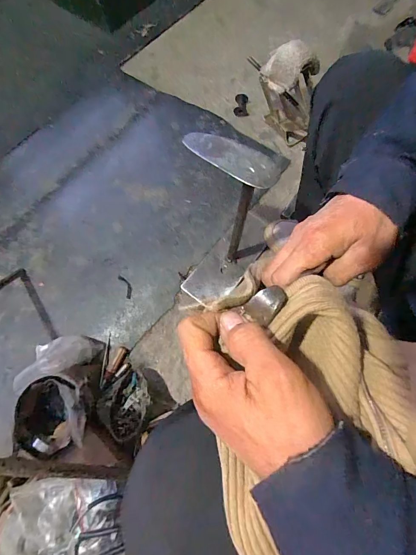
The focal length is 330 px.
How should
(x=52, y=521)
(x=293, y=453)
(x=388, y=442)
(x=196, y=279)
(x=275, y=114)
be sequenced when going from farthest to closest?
(x=275, y=114)
(x=196, y=279)
(x=52, y=521)
(x=388, y=442)
(x=293, y=453)

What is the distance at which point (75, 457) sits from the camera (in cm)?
58.0

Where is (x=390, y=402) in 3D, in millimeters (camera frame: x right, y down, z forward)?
(126, 83, 233)

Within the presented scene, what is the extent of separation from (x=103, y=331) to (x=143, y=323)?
0.272 ft

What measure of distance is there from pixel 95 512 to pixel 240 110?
912 mm

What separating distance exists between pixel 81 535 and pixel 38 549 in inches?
2.26

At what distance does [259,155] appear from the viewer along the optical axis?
0.44m

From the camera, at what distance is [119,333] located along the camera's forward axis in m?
0.74

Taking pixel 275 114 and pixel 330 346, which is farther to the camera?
pixel 275 114

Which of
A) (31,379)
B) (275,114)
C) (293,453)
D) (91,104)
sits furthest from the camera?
(91,104)

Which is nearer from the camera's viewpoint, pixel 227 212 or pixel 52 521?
pixel 52 521

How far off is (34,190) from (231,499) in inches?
32.69

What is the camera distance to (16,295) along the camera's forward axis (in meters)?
0.76

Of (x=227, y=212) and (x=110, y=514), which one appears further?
(x=227, y=212)

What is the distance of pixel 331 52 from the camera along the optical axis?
2.693 ft

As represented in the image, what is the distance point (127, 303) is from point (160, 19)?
97.2 cm

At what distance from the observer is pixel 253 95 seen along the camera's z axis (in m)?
0.87

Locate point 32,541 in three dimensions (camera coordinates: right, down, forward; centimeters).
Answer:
(-24.0, 35.6, 54.1)

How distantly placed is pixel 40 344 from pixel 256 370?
64.9 centimetres

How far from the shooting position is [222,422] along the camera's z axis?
20.9 cm

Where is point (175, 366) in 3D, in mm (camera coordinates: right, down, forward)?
(-62, 172, 709)

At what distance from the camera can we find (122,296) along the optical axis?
0.76 metres

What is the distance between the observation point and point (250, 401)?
0.658 ft
